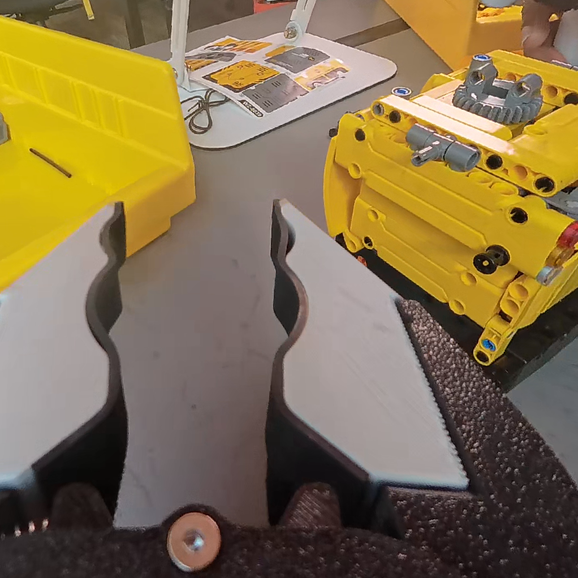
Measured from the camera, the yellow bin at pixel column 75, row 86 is 26.7 cm away.
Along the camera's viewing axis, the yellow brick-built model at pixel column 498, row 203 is 15.6 cm out.
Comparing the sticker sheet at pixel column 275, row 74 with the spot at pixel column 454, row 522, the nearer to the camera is the spot at pixel column 454, row 522.
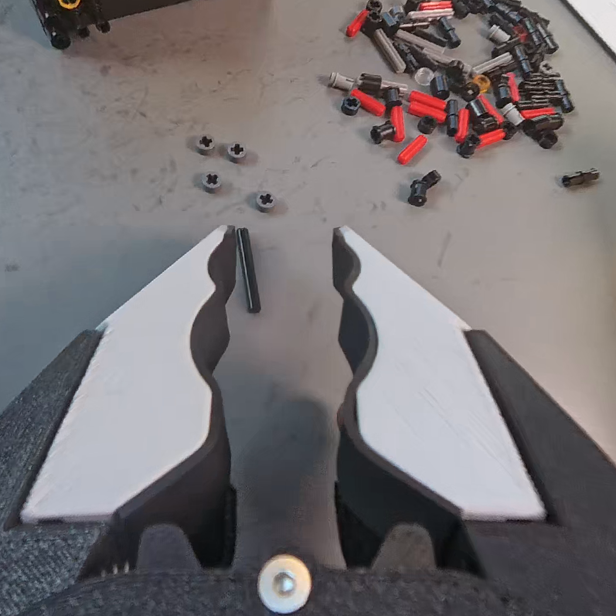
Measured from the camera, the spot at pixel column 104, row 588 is 5.2 cm away.
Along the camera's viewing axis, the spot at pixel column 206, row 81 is 18.7 cm out.
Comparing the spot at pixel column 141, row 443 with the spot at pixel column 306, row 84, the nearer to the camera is the spot at pixel column 141, row 443.
